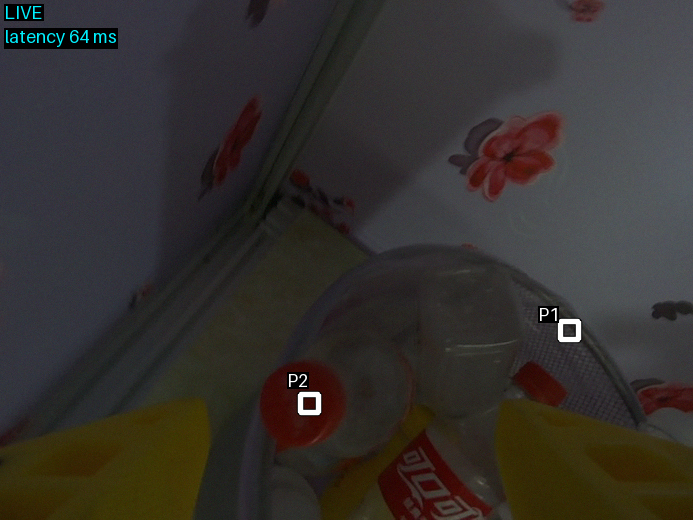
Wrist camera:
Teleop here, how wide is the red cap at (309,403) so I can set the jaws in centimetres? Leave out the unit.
3.0
